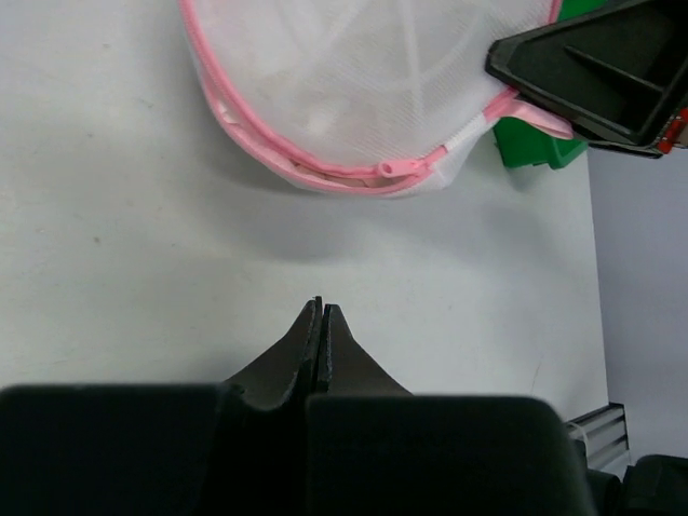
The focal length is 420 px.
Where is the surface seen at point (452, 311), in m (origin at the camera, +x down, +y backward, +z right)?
(0.048, -0.381, 0.097)

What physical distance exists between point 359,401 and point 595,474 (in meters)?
0.511

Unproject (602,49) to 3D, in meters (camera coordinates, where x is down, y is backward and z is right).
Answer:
(-0.095, -0.191, 0.117)

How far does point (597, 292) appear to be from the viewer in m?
0.645

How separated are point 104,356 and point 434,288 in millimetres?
259

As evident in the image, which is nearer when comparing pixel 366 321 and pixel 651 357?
pixel 366 321

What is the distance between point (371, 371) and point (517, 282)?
0.429 m

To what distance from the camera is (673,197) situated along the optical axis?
2.047 ft

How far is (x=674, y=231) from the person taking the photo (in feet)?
2.031

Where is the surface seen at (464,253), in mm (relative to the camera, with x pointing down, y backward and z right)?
(-5, -407, 116)

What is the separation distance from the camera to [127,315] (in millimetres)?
203

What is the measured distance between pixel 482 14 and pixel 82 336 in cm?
22.6

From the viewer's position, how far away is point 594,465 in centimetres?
56.5

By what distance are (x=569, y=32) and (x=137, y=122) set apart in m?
0.211

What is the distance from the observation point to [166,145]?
22.5cm

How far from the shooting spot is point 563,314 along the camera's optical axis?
0.545 metres

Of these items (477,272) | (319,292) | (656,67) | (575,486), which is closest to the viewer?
(575,486)

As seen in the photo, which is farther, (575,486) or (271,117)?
(271,117)

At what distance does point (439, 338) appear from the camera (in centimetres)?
36.5

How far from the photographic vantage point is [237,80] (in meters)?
0.163

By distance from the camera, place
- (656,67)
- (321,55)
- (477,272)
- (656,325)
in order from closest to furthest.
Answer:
(321,55)
(656,67)
(477,272)
(656,325)

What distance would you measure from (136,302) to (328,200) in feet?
0.471

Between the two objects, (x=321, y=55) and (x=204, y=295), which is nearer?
(x=321, y=55)
